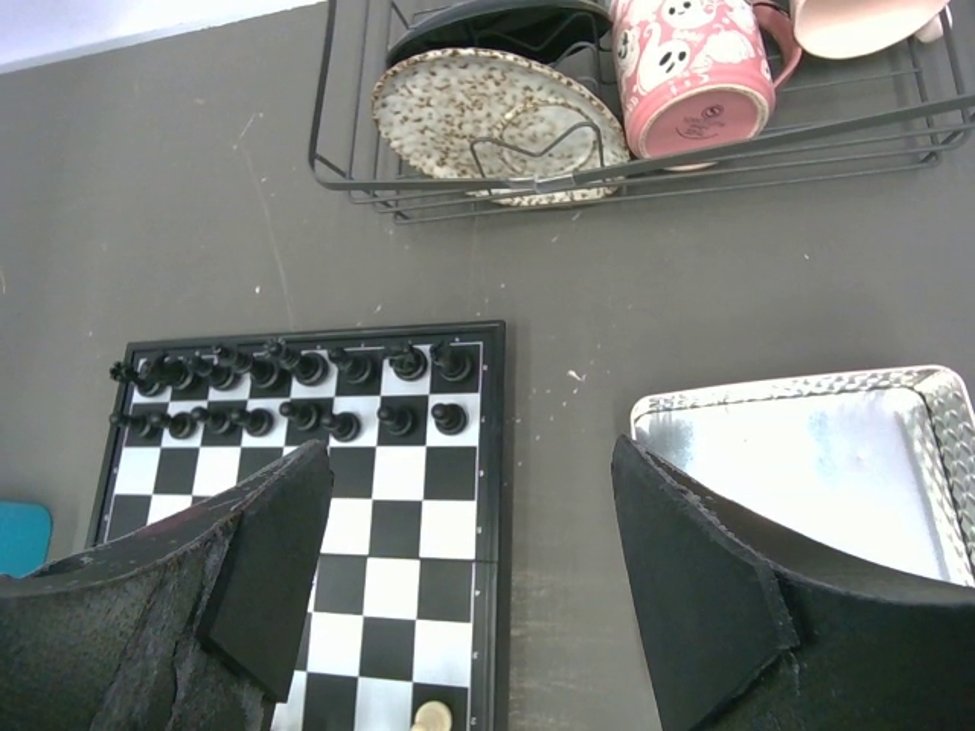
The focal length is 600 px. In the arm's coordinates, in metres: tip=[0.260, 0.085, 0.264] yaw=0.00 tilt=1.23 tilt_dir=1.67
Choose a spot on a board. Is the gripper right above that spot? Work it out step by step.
Board: at (407, 605)
Where the gripper would land: (579, 531)
Gap right in the picture ~ -0.106 m
Gap up in the picture ~ -0.045 m
Picture right, in the arm's axes = (cos(yaw), sin(yaw)) = (cos(0.00), sin(0.00)) = (1.000, 0.000)
Picture up, in the arm's axes = (-sin(yaw), cos(yaw)) = (0.000, 1.000)
Move = gap right * picture right + gap up * picture up = -0.106 * (1.000, 0.000) + (-0.045) * (0.000, 1.000) = (-0.106, -0.045) m
New position = tip + move = (0.260, 0.085) + (-0.106, -0.045) = (0.154, 0.040) m
Distance to move = sqrt((-0.106)**2 + (-0.045)**2) = 0.115 m
Lined up (within 0.02 m)? 0.115 >= 0.02, so no
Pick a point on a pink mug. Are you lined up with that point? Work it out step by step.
Pink mug: at (698, 87)
Where the gripper would land: (579, 531)
Gap right in the picture ~ 0.089 m
Gap up in the picture ~ 0.224 m
Picture right, in the arm's axes = (cos(yaw), sin(yaw)) = (cos(0.00), sin(0.00)) = (1.000, 0.000)
Picture up, in the arm's axes = (-sin(yaw), cos(yaw)) = (0.000, 1.000)
Move = gap right * picture right + gap up * picture up = 0.089 * (1.000, 0.000) + 0.224 * (0.000, 1.000) = (0.089, 0.224) m
New position = tip + move = (0.260, 0.085) + (0.089, 0.224) = (0.349, 0.309) m
Distance to move = sqrt(0.089**2 + 0.224**2) = 0.241 m
Lined up (within 0.02 m)? 0.241 >= 0.02, so no
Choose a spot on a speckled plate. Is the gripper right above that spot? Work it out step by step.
Speckled plate: at (448, 98)
Where the gripper would land: (579, 531)
Gap right in the picture ~ -0.057 m
Gap up in the picture ~ 0.254 m
Picture right, in the arm's axes = (cos(yaw), sin(yaw)) = (cos(0.00), sin(0.00)) = (1.000, 0.000)
Picture up, in the arm's axes = (-sin(yaw), cos(yaw)) = (0.000, 1.000)
Move = gap right * picture right + gap up * picture up = -0.057 * (1.000, 0.000) + 0.254 * (0.000, 1.000) = (-0.057, 0.254) m
New position = tip + move = (0.260, 0.085) + (-0.057, 0.254) = (0.203, 0.339) m
Distance to move = sqrt((-0.057)**2 + 0.254**2) = 0.260 m
Lined up (within 0.02 m)? 0.260 >= 0.02, so no
